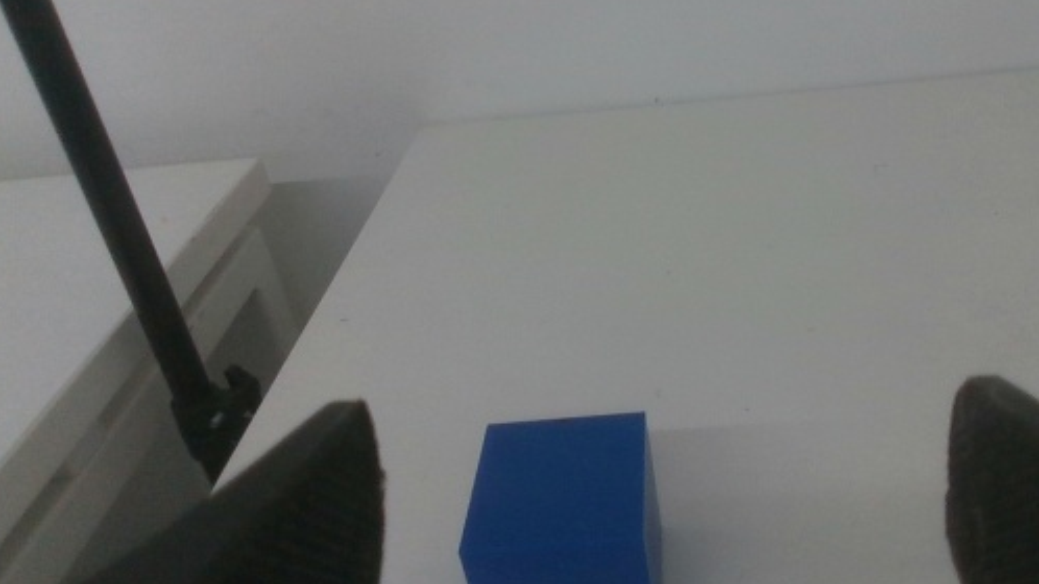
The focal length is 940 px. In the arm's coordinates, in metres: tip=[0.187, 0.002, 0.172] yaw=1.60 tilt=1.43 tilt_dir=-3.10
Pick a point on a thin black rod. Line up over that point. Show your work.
Thin black rod: at (88, 155)
Going straight down, the gripper lands: below the picture
Offset right in the picture ≈ -0.262 m
Offset up in the picture ≈ 0.302 m
Picture right, in the arm's axes = (cos(yaw), sin(yaw)) = (cos(1.60), sin(1.60)) = (-0.029, 1.000)
Picture up, in the arm's axes = (-sin(yaw), cos(yaw)) = (-1.000, -0.029)
Move = offset right * picture right + offset up * picture up = -0.262 * (-0.029, 1.000) + 0.302 * (-1.000, -0.029) = (-0.294, -0.271) m
Goal = tip + move = (0.187, 0.002) + (-0.294, -0.271) = (-0.107, -0.269) m
Length of the move = sqrt((-0.294)^2 + (-0.271)^2) = 0.400 m
Lined up to begin with (within 0.02 m)? 0.400 >= 0.02, so no
